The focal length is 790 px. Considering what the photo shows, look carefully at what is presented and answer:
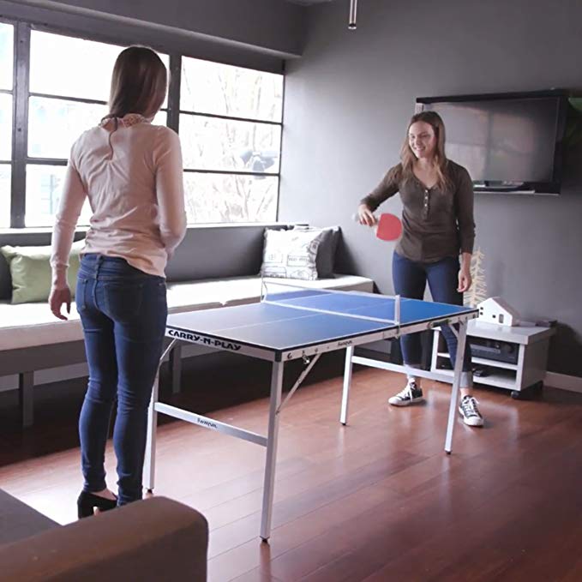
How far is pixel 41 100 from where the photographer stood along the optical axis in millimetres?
4441

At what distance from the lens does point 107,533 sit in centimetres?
107

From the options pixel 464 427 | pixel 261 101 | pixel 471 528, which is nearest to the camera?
pixel 471 528

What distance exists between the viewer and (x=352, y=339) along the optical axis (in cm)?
273

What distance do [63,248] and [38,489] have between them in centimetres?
102

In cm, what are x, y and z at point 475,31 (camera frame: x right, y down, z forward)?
(115, -162, 497)

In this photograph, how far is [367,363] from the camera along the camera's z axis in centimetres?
382

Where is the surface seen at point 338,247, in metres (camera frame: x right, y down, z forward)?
(0.34, -0.32, 5.80)

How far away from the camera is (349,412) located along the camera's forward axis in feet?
13.4

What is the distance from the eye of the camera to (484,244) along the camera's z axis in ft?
16.5

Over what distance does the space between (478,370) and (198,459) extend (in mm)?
2112

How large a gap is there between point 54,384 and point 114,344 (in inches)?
80.8

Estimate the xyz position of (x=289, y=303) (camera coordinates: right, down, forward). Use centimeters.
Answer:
(-1, 5, 335)

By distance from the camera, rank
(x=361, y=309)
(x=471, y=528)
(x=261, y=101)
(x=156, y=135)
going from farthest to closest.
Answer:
(x=261, y=101) → (x=361, y=309) → (x=471, y=528) → (x=156, y=135)

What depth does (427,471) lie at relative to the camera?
3291mm

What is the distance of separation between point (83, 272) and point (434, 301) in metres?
2.04

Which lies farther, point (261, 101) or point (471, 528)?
point (261, 101)

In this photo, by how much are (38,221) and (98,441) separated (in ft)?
7.88

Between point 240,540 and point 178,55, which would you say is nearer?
point 240,540

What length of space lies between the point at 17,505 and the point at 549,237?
12.5 ft

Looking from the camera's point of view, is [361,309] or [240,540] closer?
[240,540]

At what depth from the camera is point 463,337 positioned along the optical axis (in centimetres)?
353

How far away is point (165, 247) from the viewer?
234 cm
